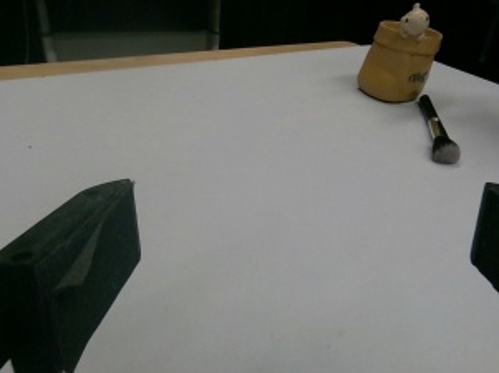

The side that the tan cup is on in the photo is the right.
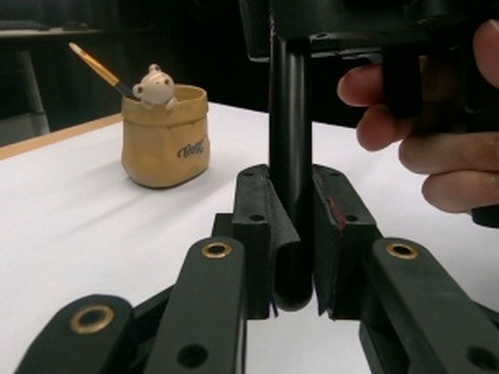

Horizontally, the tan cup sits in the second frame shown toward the left.
